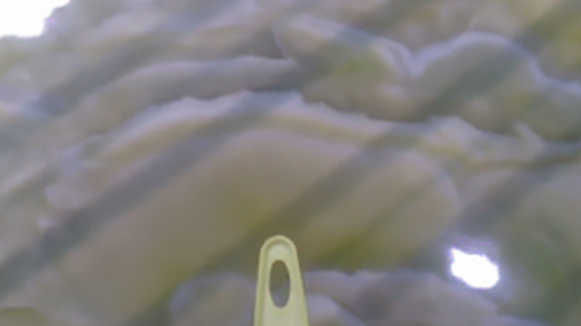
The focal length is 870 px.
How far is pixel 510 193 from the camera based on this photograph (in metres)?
0.310

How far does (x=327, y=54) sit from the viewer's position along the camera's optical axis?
317 millimetres

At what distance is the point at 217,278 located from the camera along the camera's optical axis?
0.288 meters

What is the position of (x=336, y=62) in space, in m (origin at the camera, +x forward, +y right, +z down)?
(0.316, 0.017, -0.036)

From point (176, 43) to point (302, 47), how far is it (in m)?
0.045

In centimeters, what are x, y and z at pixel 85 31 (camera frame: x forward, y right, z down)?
(30.7, -7.1, -4.5)

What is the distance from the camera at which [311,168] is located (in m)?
0.303

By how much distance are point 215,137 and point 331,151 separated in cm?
4.1

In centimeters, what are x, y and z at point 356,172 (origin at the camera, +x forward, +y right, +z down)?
(30.5, 2.3, 0.3)

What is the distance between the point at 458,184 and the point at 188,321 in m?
0.106

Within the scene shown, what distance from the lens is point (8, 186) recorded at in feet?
0.946

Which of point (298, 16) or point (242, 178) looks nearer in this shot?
point (242, 178)

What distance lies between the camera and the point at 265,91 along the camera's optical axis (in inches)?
12.18

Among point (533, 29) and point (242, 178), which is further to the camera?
point (533, 29)

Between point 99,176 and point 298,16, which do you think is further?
point 298,16

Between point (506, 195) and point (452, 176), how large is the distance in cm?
2.1

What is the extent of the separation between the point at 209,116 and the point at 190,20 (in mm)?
37

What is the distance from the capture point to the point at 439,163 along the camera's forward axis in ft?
1.016

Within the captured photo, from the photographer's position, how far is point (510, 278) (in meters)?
0.300

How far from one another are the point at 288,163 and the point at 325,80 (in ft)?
0.112

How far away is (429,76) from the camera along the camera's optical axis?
1.048 feet
